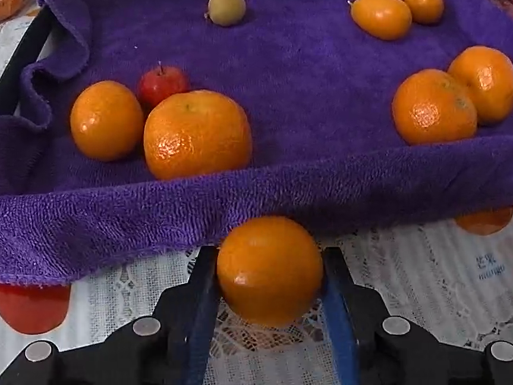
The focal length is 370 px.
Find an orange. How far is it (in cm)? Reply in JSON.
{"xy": [267, 262], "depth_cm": 9.4}
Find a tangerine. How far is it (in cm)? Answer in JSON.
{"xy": [432, 109], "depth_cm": 14.7}
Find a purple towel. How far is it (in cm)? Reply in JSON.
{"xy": [32, 213], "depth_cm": 9.3}
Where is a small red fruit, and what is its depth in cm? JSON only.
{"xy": [161, 82], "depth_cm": 15.7}
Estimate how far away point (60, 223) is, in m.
0.095
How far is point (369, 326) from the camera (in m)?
0.075
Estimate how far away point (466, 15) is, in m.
0.247
